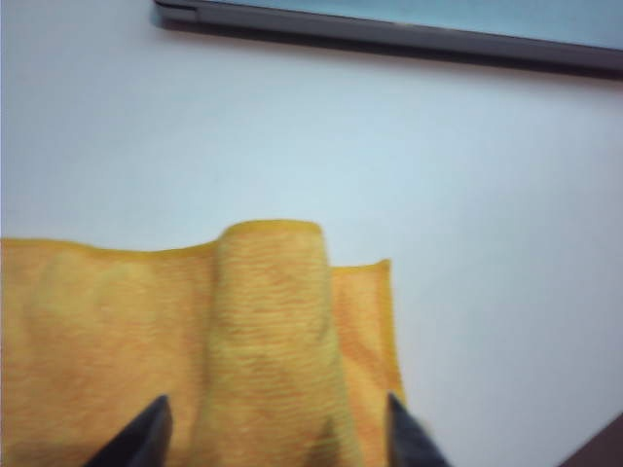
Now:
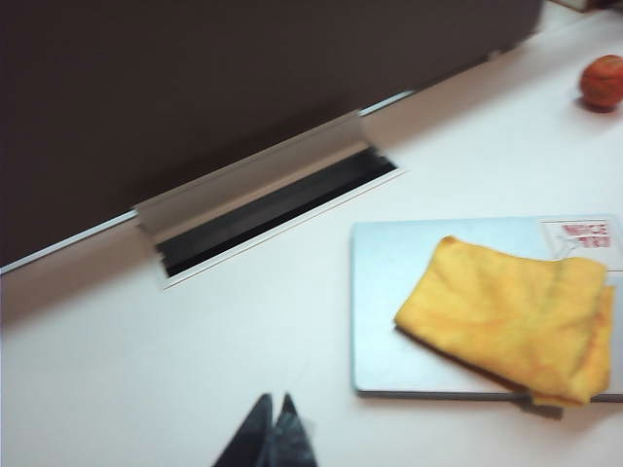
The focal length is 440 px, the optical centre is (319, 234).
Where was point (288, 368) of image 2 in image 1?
out of view
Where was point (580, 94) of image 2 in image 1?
out of view
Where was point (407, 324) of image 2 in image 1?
out of view
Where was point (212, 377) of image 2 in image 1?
out of view
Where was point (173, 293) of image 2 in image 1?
out of view
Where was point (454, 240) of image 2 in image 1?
out of view
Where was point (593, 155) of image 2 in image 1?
out of view
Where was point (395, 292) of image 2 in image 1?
out of view
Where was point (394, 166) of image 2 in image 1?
out of view
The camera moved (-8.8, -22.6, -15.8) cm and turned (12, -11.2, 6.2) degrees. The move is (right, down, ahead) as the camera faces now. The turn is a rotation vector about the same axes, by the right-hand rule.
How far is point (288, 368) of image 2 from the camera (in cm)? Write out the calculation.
Same point in image 1: out of view, so can't triangulate
Depth by eye ≈ 48.6 cm
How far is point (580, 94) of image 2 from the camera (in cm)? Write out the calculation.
Same point in image 1: out of view, so can't triangulate
Depth by eye ≈ 73.4 cm
